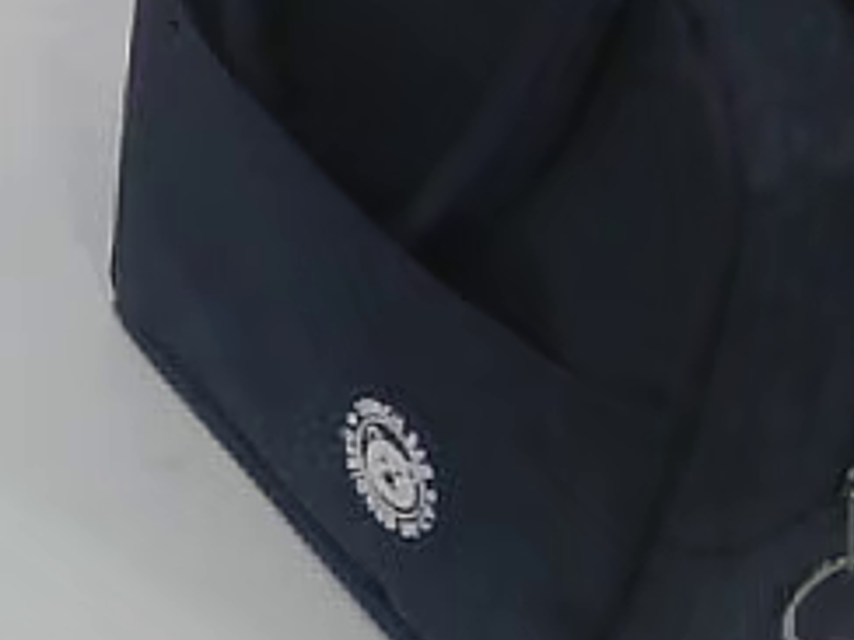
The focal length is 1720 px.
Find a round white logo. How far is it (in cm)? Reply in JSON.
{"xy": [390, 473], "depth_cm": 38.9}
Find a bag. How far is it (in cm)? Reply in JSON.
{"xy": [600, 257], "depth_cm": 31.2}
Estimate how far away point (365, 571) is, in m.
0.423
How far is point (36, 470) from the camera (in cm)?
47.0
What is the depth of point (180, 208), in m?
0.434
